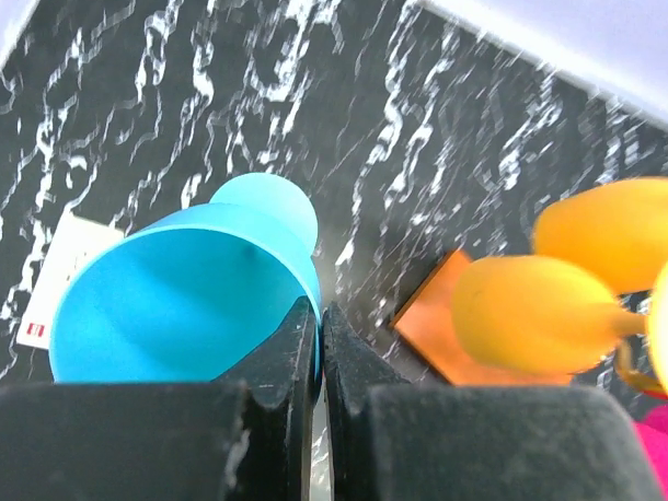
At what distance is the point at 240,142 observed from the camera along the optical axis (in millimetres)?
461

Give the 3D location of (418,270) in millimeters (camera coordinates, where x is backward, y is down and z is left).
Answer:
(-498, 23, -98)

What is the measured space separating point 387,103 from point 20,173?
39.7 centimetres

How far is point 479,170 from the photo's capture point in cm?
54.5

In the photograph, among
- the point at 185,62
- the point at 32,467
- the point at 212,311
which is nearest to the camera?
the point at 32,467

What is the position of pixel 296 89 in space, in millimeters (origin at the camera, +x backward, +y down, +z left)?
(-491, -185, 43)

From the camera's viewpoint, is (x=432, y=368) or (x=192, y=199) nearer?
(x=192, y=199)

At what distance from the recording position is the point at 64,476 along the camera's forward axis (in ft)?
0.095

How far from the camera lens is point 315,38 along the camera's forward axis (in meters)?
0.509

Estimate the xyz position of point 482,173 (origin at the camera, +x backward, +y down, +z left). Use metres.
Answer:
(-0.546, -0.098, -0.188)

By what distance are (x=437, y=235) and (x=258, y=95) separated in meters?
0.261

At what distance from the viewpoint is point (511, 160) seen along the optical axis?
0.563 m

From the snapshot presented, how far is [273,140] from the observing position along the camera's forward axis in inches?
18.62

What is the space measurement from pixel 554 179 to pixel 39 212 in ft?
1.984

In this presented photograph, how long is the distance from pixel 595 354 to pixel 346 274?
27.3cm

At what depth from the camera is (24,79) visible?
0.410 m

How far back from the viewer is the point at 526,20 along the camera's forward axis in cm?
57.9

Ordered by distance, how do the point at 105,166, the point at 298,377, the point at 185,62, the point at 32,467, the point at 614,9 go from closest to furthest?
the point at 32,467, the point at 298,377, the point at 105,166, the point at 185,62, the point at 614,9

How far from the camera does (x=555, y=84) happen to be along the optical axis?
60.8cm

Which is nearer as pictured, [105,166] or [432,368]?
[105,166]

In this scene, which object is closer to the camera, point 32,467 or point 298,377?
point 32,467

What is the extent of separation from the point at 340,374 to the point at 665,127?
0.794 metres

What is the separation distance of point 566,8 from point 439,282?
1.302ft
